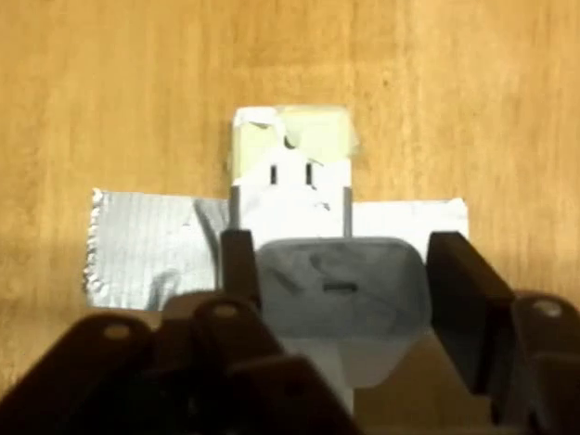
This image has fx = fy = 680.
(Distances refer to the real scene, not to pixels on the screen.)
1. Distance, the spot at 403,12 to the spot at 186,260?
Around 13.6 cm.
2. the depth at the spot at 186,260?
Estimated at 27.0 cm.
3. Range to the spot at 303,30?
The depth is 28.9 cm.
